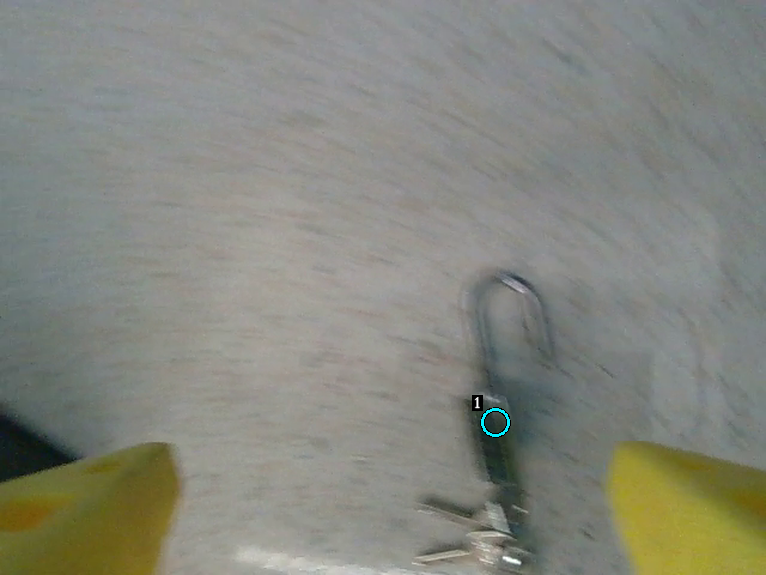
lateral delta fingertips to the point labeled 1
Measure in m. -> right 0.036
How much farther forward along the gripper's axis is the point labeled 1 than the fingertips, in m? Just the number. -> 0.053
